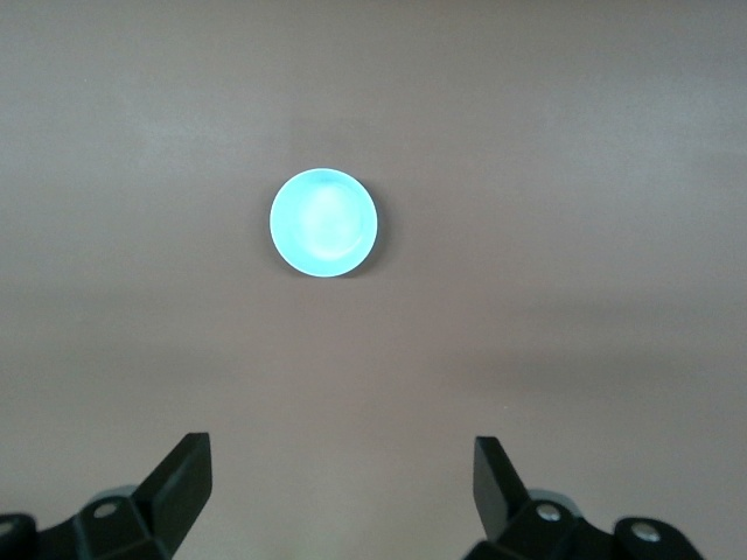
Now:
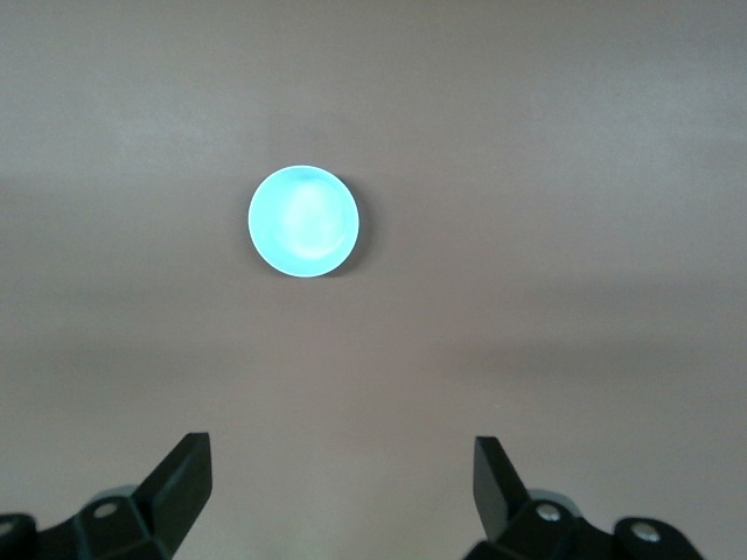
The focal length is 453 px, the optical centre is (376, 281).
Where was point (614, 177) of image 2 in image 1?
[624, 186]
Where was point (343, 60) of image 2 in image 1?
[365, 68]
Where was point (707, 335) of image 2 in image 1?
[713, 341]
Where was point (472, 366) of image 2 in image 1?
[483, 368]
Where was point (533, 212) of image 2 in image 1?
[546, 219]
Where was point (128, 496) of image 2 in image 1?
on the gripper
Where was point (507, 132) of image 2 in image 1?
[521, 141]
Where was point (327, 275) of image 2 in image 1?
[344, 276]
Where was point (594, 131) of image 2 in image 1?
[605, 141]
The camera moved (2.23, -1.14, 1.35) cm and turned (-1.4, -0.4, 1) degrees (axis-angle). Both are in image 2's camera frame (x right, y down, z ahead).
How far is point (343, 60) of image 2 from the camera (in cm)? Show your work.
Match in image 1: (365, 68)
Lens distortion: small
Without the rotation = (365, 68) rotated by (1.4, 0.4, -1) degrees = (364, 55)
Disparity in x = 364 - 343 = 21 px
Pixels from centre = 364 - 376 = -12 px
Depth = (focal length * move right - pixels from centre * move ahead) / disparity = (453 * 2.23 - (-12) * 1.35) / 21 = (1010.19 - (-16.2)) / 21 = 1026.39 / 21 = 48.9 cm
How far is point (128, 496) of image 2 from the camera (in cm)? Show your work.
Match in image 1: it moves with the camera, so can't triangulate
Depth by eye: about 11.2 cm
